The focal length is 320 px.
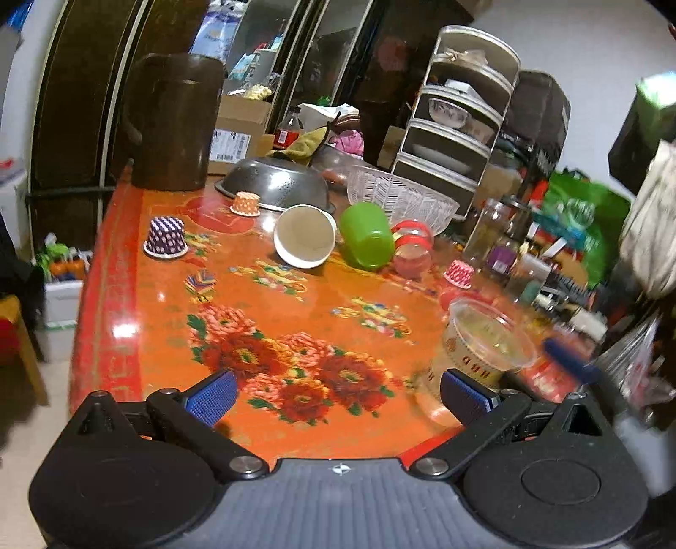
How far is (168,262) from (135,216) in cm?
14.8

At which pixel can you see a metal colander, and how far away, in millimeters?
[274, 184], 530 millimeters

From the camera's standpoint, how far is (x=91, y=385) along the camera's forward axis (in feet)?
0.474

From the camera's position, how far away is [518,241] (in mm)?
549

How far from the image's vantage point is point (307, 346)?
0.248m

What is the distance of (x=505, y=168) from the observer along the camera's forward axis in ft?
3.192

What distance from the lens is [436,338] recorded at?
323mm

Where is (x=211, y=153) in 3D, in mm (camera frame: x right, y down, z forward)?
(-283, -327, 615)

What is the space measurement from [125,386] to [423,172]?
759 millimetres

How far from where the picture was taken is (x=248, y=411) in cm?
17.8

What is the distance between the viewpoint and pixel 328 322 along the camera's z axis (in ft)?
0.944

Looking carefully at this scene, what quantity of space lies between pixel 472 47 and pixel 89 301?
84.9 cm

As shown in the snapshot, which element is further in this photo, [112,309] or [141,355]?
[112,309]

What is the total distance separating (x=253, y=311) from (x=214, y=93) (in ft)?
1.467

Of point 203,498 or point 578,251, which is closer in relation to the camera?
point 203,498

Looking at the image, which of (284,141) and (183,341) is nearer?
(183,341)

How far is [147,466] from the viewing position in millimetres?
51

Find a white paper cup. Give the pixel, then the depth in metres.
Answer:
(306, 241), 0.346 metres

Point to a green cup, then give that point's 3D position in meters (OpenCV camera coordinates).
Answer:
[366,241], at (0.037, -0.073, 0.393)

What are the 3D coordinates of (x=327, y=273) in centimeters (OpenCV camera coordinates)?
(-1.2, -3.1, 37.5)

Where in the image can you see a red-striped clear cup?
[412, 249]
